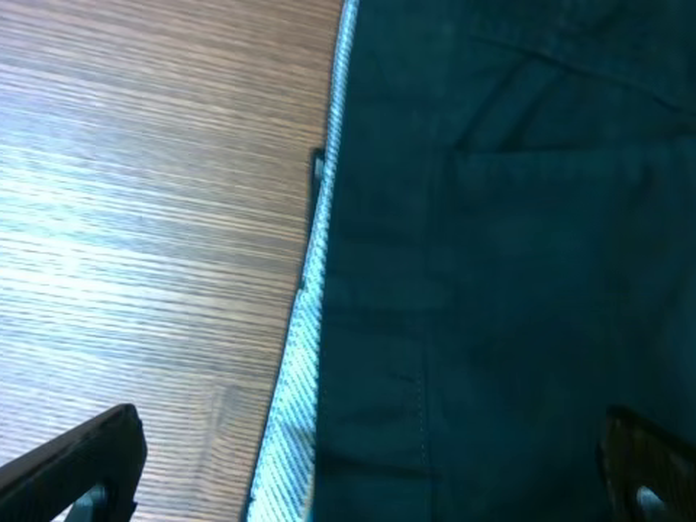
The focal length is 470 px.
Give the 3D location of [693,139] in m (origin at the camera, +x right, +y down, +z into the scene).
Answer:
(0.171, -0.060, 0.222)

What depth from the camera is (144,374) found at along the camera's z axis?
0.187 meters

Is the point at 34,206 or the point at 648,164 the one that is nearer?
the point at 34,206

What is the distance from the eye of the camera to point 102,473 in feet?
0.273

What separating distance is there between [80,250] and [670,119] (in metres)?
0.275

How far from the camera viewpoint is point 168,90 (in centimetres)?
20.2

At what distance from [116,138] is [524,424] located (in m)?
0.208

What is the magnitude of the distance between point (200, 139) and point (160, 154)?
0.057 ft

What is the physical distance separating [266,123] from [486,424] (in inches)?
6.22

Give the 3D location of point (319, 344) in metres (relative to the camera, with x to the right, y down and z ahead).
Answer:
(-0.011, 0.034, 0.193)

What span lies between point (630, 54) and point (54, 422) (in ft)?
0.986

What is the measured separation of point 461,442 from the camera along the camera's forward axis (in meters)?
0.192

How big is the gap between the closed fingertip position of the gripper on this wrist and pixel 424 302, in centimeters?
10.9

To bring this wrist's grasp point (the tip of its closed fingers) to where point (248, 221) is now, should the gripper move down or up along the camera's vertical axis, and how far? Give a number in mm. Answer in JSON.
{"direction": "up", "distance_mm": 51}

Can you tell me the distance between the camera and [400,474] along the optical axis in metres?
0.189

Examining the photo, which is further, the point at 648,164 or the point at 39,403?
the point at 648,164

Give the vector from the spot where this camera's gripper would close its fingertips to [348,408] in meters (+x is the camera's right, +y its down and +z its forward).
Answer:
(-0.004, 0.025, 0.095)

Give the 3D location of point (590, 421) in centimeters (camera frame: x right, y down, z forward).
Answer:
(10.7, 7.0, 19.9)

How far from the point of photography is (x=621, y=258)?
21.1cm

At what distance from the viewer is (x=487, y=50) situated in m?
0.216

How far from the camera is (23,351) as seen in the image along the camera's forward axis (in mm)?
185

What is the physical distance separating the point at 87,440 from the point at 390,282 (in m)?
0.136

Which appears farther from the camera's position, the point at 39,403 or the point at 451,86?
the point at 451,86

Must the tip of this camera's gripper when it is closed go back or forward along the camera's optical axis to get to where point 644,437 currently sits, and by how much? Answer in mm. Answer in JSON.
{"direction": "back", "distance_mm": 18}

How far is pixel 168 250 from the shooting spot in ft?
0.637
